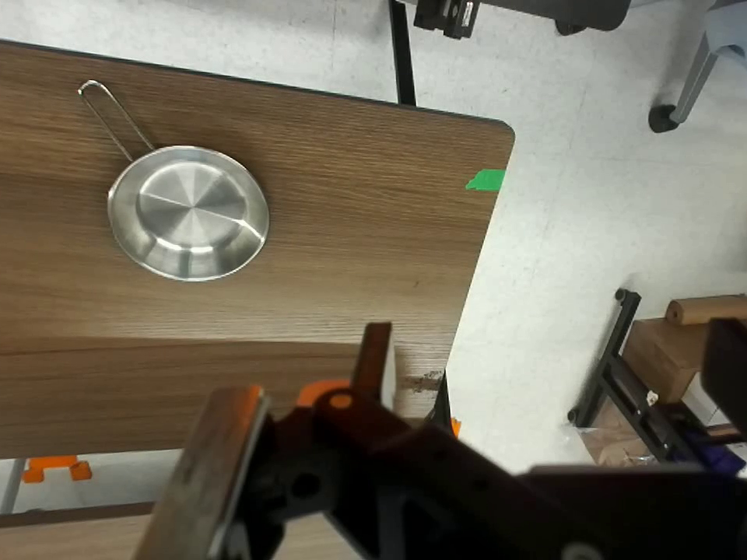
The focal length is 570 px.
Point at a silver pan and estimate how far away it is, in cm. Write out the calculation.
Location: (188, 214)
Edges: (122, 249), (183, 145)
Size in pixels = sqrt((183 - 122)**2 + (249 - 145)**2) = 121 px
Real size ~ 11.5 cm
Depth = focal length * real size / size in pixels = 570 * 11.5 / 121 = 54.2 cm
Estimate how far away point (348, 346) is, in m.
0.665
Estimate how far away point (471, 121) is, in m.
0.574
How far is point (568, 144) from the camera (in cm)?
135.7
